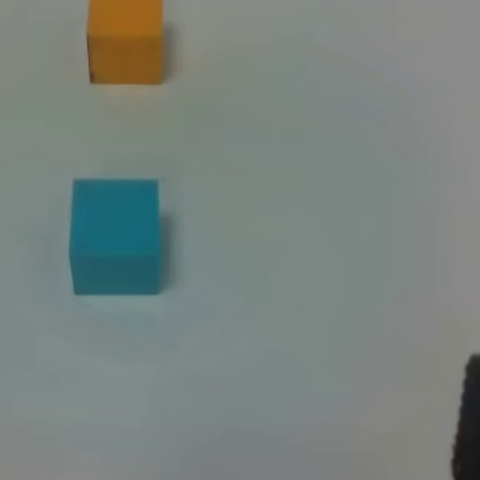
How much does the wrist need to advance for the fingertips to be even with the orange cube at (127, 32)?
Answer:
~13.9 in.
